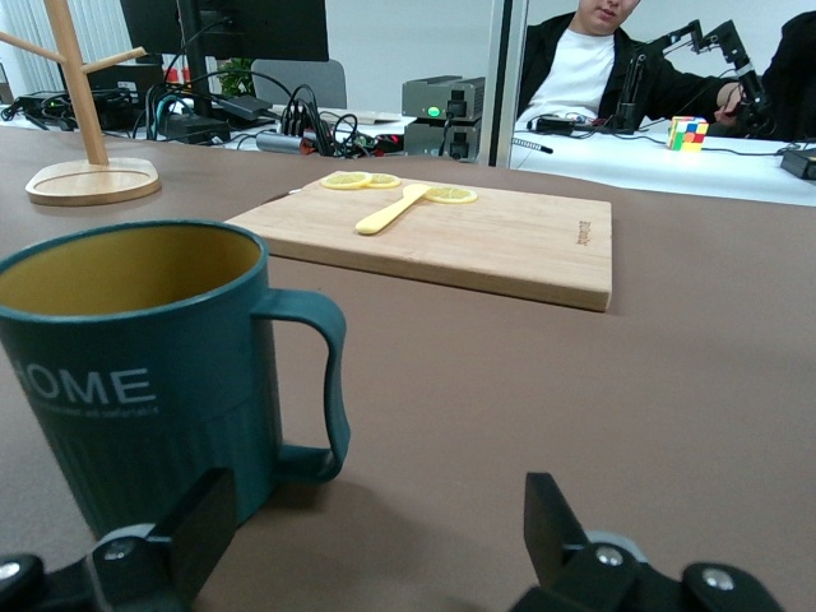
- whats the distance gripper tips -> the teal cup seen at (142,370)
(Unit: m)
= 0.084
